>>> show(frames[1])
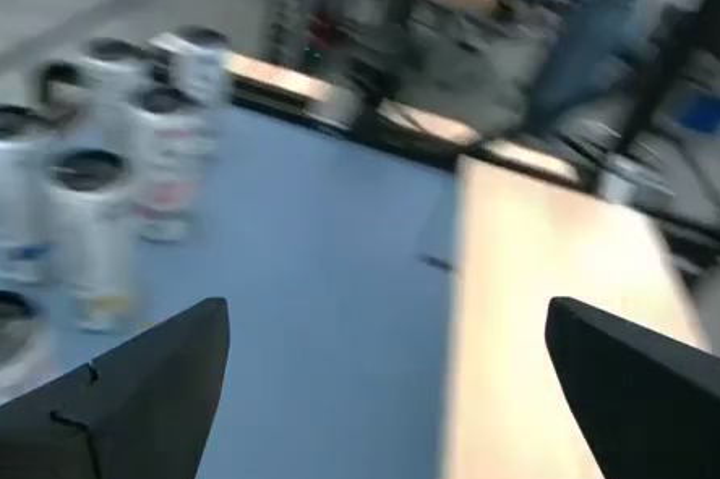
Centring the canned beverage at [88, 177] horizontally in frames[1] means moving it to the right.
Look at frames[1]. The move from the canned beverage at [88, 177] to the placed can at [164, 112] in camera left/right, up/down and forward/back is 25 mm to the right, 70 mm up and 95 mm forward.
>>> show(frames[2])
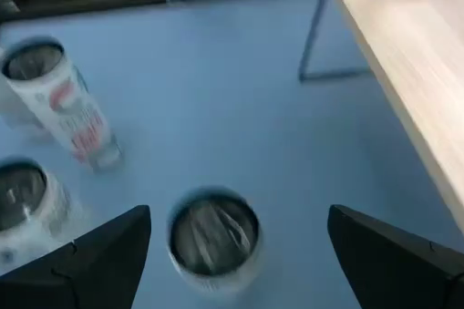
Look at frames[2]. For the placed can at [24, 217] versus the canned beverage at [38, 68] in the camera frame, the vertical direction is down.
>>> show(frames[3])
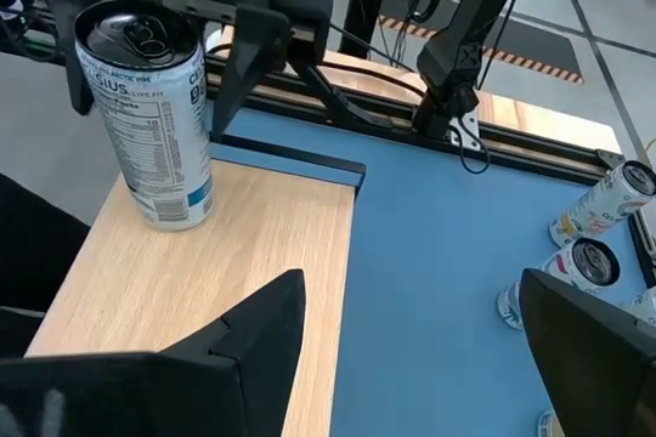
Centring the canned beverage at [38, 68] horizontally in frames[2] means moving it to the right.
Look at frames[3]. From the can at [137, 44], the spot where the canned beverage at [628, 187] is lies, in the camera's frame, 418 mm to the right, 44 mm down and 292 mm forward.
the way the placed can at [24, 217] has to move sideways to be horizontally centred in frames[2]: right.
